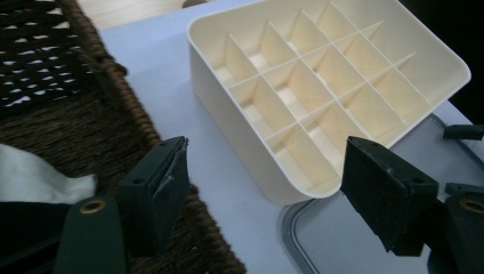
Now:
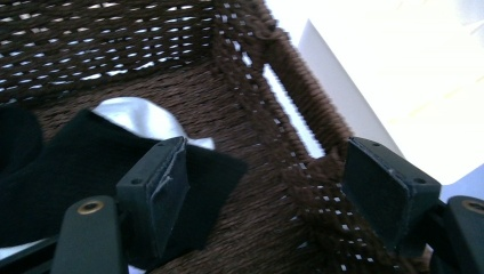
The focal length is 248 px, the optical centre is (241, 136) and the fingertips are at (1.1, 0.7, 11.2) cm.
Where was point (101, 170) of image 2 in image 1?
out of view
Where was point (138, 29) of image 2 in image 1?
out of view
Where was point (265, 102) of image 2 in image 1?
[141, 132]
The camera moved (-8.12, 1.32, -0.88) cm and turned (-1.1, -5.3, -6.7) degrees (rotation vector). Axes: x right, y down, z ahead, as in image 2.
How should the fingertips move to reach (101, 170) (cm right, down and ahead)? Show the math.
Match in image 1: out of view, so can't triangulate
Depth by eye ≈ 17.2 cm
Right of the camera = (x − centre x) × depth / focal length = (101 − 241) × 17.2 / 248 = -9.7 cm
Down from the camera = (y − centre y) × depth / focal length = (170 − 136) × 17.2 / 248 = 2.4 cm
Offset = (right, down, depth) − fingertips = (-9.7, 2.4, 17.2) − (1.1, 0.7, 11.2) = (-10.8, 1.7, 6.0) cm
Would the fingertips close on that exact spot? no
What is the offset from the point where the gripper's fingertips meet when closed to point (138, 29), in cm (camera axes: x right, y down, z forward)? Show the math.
Match in image 1: out of view, so can't triangulate
Depth by eye ≈ 21.1 cm
Right of the camera = (x − centre x) × depth / focal length = (138 − 241) × 21.1 / 248 = -8.8 cm
Down from the camera = (y − centre y) × depth / focal length = (29 − 136) × 21.1 / 248 = -9.1 cm
Offset = (right, down, depth) − fingertips = (-8.8, -9.1, 21.1) − (1.1, 0.7, 11.2) = (-9.9, -9.8, 9.9) cm
Would the fingertips close on that exact spot? no
